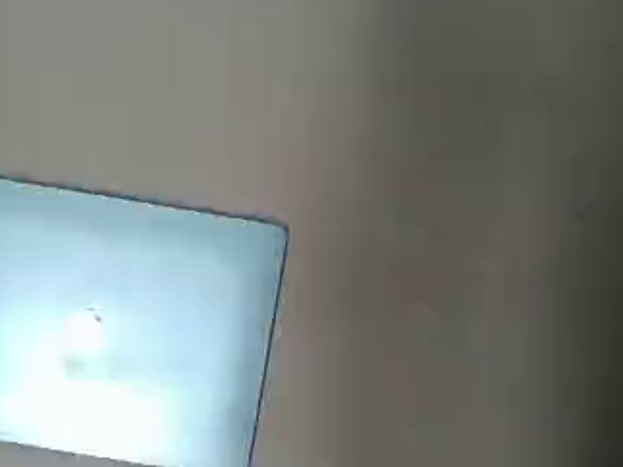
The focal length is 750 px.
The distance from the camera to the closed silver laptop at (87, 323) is 60.0 centimeters.
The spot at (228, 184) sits 62.3 centimeters from the camera.
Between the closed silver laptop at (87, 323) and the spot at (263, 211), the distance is 17.2 centimeters.
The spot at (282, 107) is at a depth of 63.2 centimeters.
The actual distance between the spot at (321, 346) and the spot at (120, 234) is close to 19.0 centimeters.
